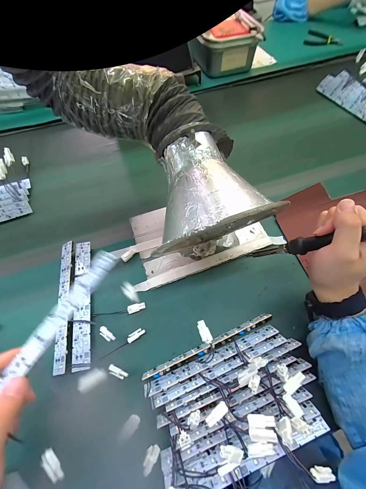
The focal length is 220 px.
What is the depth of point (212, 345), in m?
0.300
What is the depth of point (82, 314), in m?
0.334
